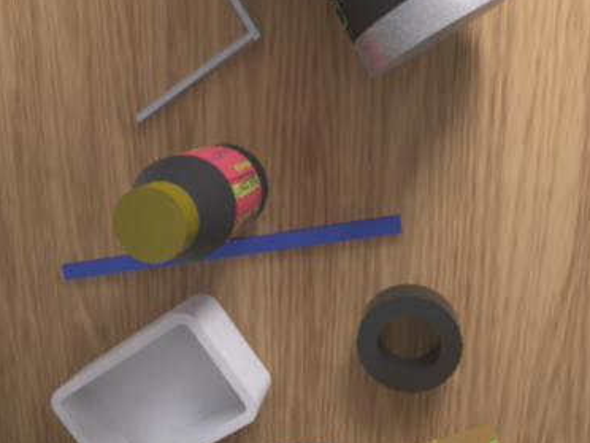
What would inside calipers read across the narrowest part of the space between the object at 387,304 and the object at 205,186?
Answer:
~7.5 centimeters.
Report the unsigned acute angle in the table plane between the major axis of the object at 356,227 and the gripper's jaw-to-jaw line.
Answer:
~11°.
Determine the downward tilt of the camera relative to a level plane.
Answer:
~73°.
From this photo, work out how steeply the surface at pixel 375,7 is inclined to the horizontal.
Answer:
~35°.
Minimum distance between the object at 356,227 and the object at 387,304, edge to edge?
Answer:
~2.8 centimeters.
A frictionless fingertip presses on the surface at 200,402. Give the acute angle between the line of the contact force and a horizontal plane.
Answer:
~90°.
